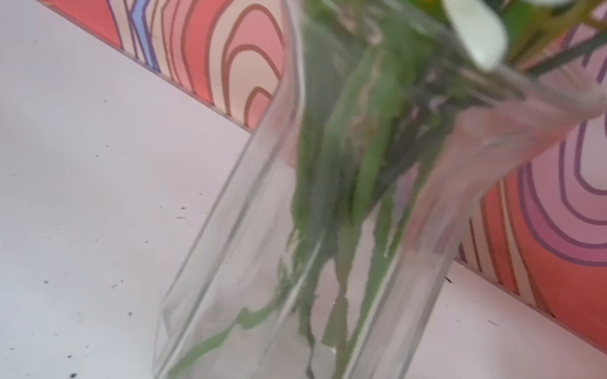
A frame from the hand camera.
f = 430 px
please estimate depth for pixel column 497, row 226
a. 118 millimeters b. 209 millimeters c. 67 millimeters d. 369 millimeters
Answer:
d
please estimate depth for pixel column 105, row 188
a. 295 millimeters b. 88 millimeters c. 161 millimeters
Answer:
a
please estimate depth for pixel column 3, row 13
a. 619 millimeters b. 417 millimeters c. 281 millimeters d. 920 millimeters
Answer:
b
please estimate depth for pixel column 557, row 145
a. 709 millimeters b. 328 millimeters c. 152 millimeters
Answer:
b
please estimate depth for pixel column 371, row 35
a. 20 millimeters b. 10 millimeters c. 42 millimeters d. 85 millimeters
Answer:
d
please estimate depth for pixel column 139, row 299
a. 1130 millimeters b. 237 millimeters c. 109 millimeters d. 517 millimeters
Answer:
b
